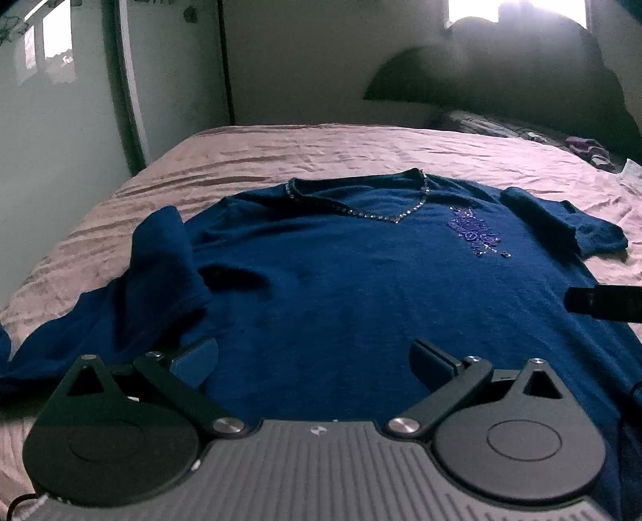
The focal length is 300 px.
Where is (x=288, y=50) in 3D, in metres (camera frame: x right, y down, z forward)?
(-0.149, -1.096, 1.186)

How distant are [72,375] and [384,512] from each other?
96mm

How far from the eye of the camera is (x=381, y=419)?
0.492 ft

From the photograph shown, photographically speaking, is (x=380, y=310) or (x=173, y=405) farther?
(x=380, y=310)

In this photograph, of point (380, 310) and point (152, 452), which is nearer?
point (152, 452)

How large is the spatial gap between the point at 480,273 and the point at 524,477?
9.79 inches

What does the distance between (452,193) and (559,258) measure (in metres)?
0.170

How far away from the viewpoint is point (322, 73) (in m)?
1.250

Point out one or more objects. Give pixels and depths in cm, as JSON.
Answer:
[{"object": "beaded neckline", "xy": [381, 214], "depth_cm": 33.7}, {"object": "blue sweater", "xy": [361, 289], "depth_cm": 24.0}]

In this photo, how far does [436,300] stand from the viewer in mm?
230

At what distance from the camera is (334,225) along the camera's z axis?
1.040 ft

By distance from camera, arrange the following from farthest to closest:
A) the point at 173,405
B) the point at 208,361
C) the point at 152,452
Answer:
the point at 208,361
the point at 173,405
the point at 152,452

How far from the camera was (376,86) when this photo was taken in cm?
125.3

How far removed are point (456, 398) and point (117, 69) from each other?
42.77 inches

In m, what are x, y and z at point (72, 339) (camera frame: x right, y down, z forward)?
(-0.210, 0.060, 0.183)

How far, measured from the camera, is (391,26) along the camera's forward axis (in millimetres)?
1045

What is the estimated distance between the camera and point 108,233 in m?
0.319

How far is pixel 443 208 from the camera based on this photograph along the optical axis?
1.155 ft
